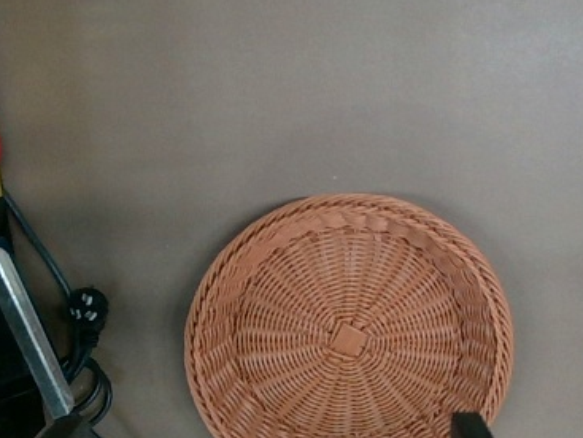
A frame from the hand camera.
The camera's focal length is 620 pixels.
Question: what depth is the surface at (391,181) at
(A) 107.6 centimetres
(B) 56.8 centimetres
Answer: B

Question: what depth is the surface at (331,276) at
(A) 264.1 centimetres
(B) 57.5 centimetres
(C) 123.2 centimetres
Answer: B

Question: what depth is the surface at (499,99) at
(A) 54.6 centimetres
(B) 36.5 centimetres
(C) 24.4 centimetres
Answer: A

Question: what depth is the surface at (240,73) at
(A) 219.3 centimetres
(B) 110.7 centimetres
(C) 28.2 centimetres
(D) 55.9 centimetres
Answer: D

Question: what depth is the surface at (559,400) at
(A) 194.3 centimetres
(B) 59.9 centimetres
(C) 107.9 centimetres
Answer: B

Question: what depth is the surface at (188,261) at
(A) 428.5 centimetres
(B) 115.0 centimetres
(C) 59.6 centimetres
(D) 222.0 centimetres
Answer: C

